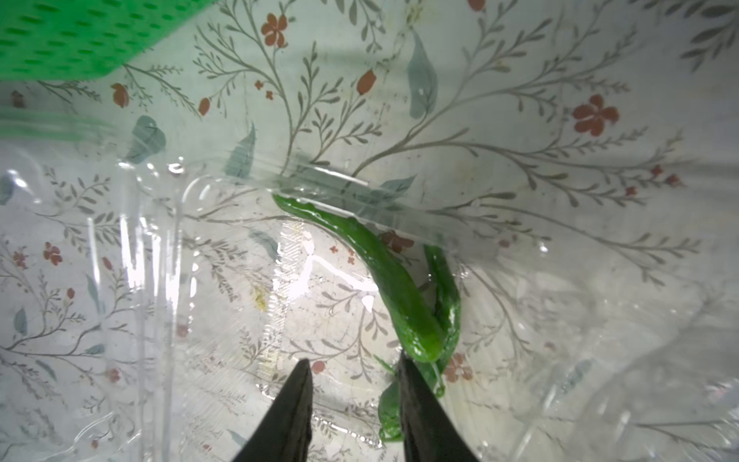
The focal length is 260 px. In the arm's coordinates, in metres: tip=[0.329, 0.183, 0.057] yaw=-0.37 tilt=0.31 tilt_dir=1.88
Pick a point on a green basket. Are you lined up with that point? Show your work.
Green basket: pixel (62, 39)
Spot straight below the gripper: (377, 305)
Error right in the picture ~ -0.112 m
Error up in the picture ~ 0.112 m
Picture right, in the arm's axes = (cos(yaw), sin(yaw)) = (cos(-0.37), sin(-0.37)) = (0.932, -0.362)
Picture up, in the arm's axes = (-sin(yaw), cos(yaw)) = (0.362, 0.932)
Move = error right * picture right + error up * picture up = -0.112 * (0.932, -0.362) + 0.112 * (0.362, 0.932) = (-0.064, 0.145) m
New position = tip + move = (0.329, 0.183) + (-0.064, 0.145) = (0.265, 0.328) m
Distance to move = sqrt((-0.064)**2 + 0.145**2) = 0.158 m
Lined up (within 0.02 m)? 0.158 >= 0.02, so no
